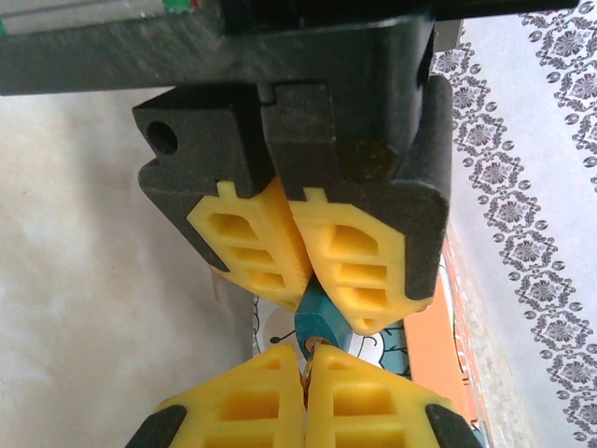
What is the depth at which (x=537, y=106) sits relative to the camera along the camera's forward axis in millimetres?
487

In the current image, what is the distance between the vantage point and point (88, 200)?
0.144 m

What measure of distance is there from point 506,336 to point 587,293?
12.1cm

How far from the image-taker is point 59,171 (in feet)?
0.456

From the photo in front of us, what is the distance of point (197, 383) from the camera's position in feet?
0.503

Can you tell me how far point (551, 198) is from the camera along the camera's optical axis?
49.3cm

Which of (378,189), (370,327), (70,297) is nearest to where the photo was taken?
(378,189)

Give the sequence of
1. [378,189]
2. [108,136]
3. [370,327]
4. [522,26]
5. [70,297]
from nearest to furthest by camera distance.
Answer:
[378,189]
[370,327]
[70,297]
[108,136]
[522,26]

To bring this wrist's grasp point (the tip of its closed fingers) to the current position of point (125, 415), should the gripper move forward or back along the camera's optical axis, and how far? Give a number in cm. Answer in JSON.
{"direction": "forward", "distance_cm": 3.5}

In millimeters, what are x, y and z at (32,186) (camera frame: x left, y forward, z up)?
(96, 130, 15)

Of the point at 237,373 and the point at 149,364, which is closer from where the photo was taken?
the point at 237,373

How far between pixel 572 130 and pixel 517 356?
326 mm

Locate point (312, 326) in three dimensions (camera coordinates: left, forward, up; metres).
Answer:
(-0.003, 0.090, -0.024)

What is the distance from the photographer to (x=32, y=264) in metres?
0.122

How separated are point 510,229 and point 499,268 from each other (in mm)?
60

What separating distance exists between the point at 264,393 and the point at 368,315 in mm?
33

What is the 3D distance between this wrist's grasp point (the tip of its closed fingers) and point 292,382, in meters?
0.022

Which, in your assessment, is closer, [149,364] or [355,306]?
[355,306]

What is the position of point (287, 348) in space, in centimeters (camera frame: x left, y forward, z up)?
(0.3, 8.7, -2.9)

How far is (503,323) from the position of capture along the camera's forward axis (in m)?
0.546

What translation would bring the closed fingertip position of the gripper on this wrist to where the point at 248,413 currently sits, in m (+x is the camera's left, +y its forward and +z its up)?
(0.011, -0.021, -0.002)

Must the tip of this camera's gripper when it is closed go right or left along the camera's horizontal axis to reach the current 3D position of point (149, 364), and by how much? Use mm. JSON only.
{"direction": "left", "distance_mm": 58}

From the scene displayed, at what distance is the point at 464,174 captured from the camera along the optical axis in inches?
21.61

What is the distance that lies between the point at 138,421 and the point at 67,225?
0.250 feet

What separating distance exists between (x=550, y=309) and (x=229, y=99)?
600mm

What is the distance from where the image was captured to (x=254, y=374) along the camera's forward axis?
7.5cm

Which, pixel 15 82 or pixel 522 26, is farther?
pixel 522 26
